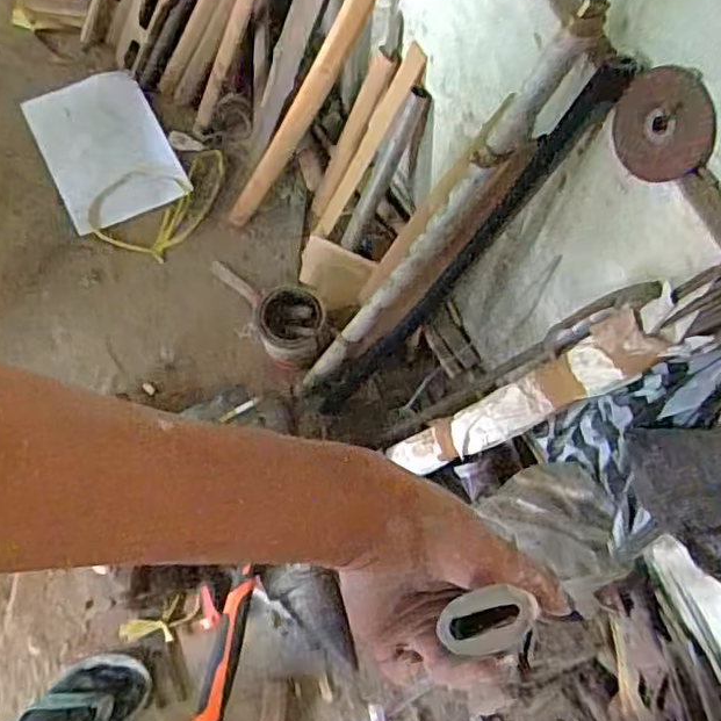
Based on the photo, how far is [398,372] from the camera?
122.0cm

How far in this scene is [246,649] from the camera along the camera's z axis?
1054 mm

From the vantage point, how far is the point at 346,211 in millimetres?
1295

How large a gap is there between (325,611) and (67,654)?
385 mm

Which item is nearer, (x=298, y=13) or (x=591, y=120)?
(x=591, y=120)

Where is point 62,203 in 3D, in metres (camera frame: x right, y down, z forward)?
(-0.554, -0.291, 1.350)

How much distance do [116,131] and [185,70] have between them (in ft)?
0.598

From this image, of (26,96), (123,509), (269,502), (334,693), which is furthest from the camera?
(26,96)

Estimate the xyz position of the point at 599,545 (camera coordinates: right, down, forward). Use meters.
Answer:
(0.311, 0.240, 0.934)

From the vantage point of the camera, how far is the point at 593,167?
76.7 cm

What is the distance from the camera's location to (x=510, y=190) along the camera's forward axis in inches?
32.44

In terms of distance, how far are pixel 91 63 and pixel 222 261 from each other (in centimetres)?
52.7

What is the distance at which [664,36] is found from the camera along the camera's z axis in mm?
642

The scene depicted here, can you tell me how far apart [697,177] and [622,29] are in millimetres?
161

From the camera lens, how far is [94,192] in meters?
1.361

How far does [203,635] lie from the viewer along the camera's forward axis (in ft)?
3.493

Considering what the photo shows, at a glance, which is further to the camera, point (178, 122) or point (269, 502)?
point (178, 122)

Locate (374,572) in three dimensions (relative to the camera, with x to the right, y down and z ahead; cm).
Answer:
(0.6, 9.3, 31.5)

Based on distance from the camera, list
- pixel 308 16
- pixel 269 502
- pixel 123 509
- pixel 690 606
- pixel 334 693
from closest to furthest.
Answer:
1. pixel 123 509
2. pixel 269 502
3. pixel 690 606
4. pixel 334 693
5. pixel 308 16

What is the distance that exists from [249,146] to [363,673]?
36.77 inches

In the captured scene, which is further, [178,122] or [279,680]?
[178,122]

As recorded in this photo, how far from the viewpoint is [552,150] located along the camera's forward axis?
2.524ft

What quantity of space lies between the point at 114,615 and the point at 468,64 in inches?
36.36
